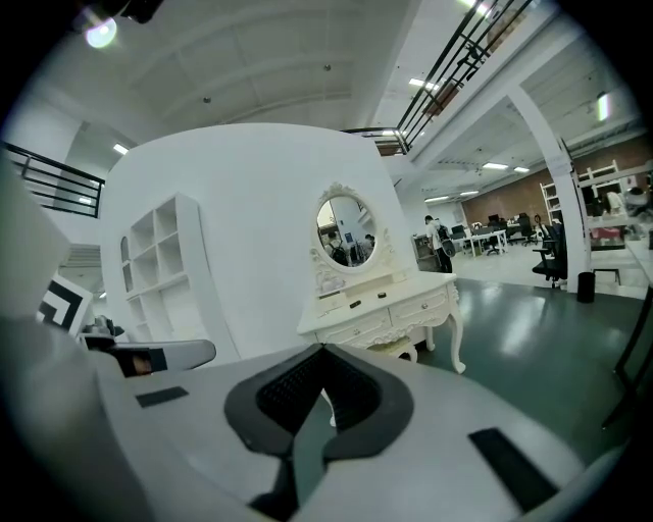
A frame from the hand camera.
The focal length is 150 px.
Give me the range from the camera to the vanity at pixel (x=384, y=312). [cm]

76.5 cm

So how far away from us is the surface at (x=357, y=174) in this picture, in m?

1.137 m

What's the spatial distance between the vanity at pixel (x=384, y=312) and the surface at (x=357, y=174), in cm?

106.6 cm

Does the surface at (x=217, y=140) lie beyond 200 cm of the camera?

no

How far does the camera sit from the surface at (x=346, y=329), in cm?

74.1 cm

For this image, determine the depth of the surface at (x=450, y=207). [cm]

424.8 cm

